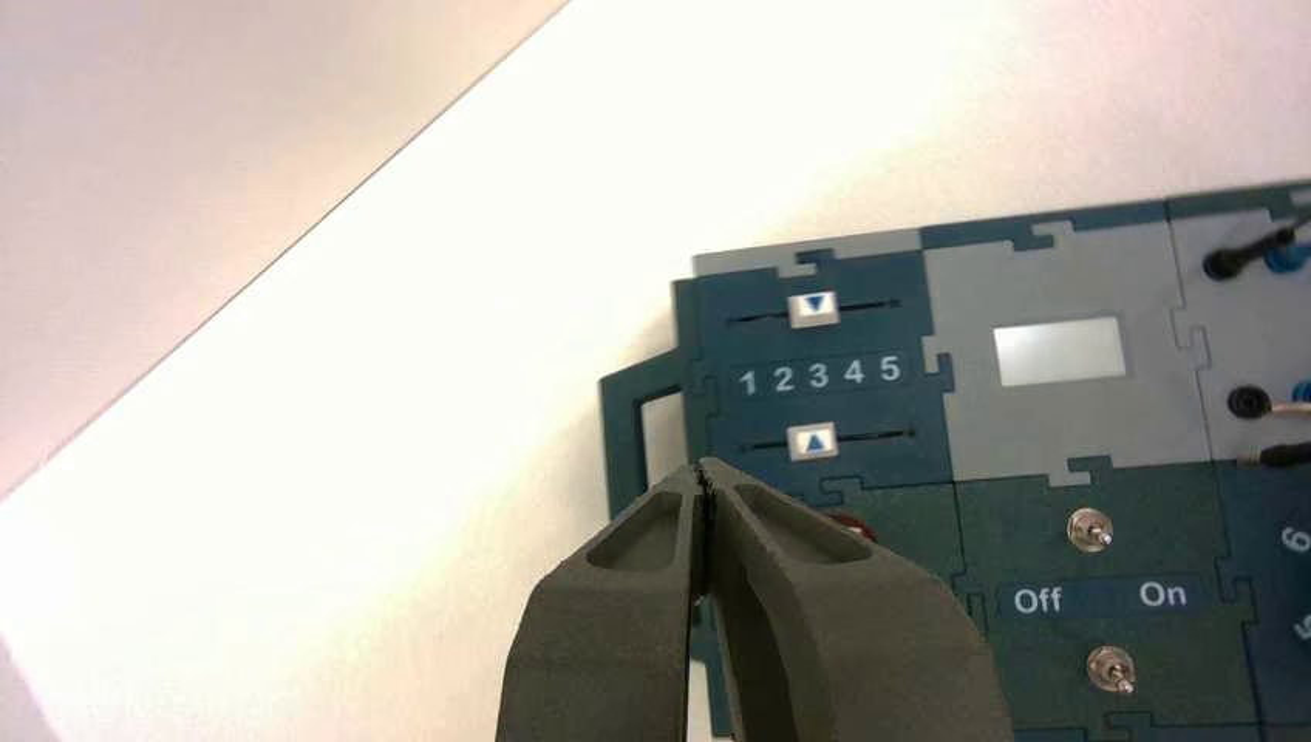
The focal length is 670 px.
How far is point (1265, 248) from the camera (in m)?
0.27
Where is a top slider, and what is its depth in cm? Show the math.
Pixel: (813, 309)
Opposite edges: (788, 313), (837, 307)
Apparent span = √((837 - 788)² + (313 - 307)²) = 49 px
Physical span ≈ 2.1 cm
Distance = focal length · physical span / apparent span = 670 · 2.1 / 49 = 28.7 cm
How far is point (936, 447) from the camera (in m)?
0.28
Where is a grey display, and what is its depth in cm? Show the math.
Pixel: (1056, 351)
Opposite edges: (998, 357), (1121, 346)
Apparent span = √((1121 - 998)² + (357 - 346)²) = 123 px
Physical span ≈ 4.9 cm
Distance = focal length · physical span / apparent span = 670 · 4.9 / 123 = 26.7 cm
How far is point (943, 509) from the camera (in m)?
0.28
